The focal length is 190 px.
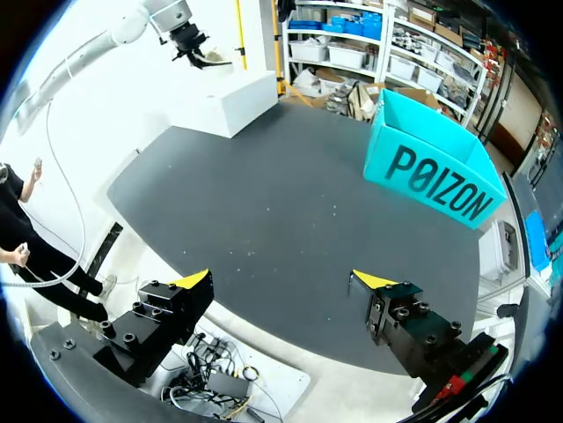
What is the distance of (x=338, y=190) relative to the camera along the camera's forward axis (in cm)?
40.2

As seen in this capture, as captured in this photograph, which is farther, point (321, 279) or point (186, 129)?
point (186, 129)

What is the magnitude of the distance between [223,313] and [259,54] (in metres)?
2.538

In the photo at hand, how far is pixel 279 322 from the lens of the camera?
0.261m

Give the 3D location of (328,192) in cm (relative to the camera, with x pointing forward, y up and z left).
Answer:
(40.0, 3.8, -10.1)

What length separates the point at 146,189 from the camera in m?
0.441

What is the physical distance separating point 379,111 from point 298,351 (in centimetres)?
105.5

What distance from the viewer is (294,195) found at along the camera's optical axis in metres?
0.399

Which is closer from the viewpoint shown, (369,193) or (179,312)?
(179,312)

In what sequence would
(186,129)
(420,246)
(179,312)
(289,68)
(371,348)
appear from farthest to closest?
(289,68), (186,129), (420,246), (371,348), (179,312)

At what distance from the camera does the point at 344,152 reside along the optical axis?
47.5cm

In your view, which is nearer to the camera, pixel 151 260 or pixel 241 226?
pixel 241 226

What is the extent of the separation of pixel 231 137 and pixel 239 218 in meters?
0.301

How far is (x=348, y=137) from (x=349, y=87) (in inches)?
74.16

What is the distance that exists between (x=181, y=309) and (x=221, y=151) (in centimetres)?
50.1

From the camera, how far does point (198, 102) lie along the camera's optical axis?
46.6 cm

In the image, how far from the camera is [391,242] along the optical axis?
32.5 cm

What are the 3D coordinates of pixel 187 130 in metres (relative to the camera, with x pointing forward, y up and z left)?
(0.590, 0.296, 0.358)

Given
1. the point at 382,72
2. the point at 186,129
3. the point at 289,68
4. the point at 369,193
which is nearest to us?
the point at 369,193

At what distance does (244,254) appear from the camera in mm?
329

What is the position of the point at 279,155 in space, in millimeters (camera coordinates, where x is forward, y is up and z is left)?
(476, 142, 9)

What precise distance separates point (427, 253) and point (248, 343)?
0.916m

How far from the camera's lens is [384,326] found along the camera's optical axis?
0.064 meters
